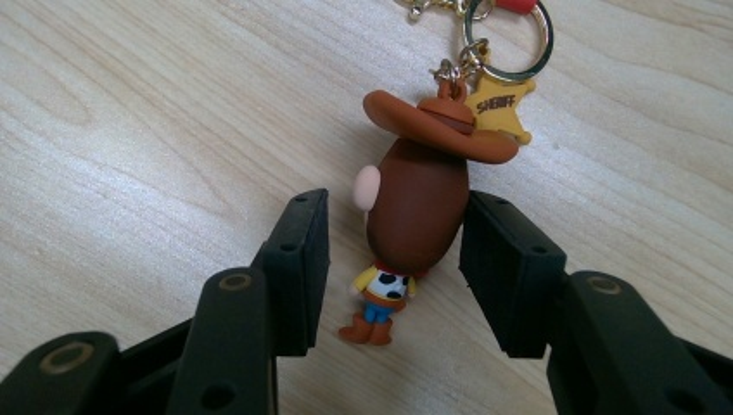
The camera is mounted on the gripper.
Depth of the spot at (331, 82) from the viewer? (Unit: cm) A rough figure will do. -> That's 11 centimetres.
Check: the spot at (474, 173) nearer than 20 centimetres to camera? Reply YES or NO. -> YES
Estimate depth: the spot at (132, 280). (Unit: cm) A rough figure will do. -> About 11 centimetres from the camera.
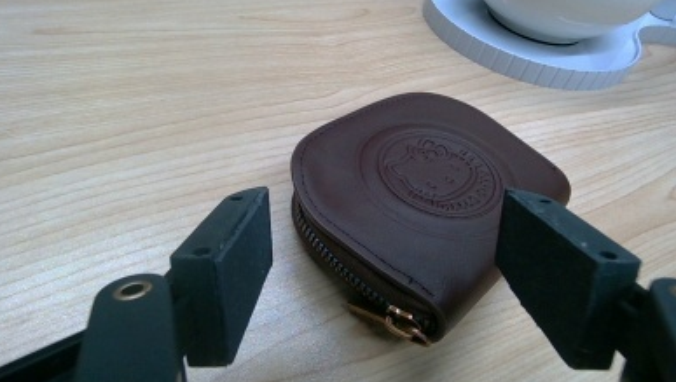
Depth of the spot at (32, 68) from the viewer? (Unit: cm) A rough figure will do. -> That's 20 centimetres.
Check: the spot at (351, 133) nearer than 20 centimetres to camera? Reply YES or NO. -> YES
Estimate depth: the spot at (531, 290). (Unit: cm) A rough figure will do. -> About 8 centimetres from the camera.
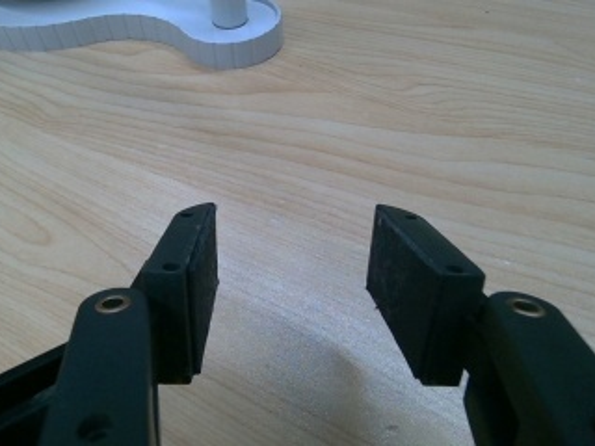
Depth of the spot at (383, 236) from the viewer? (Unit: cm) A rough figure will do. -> That's 10 centimetres.
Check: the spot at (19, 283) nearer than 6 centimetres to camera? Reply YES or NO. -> NO
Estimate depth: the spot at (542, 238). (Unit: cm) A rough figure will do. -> About 15 centimetres from the camera.
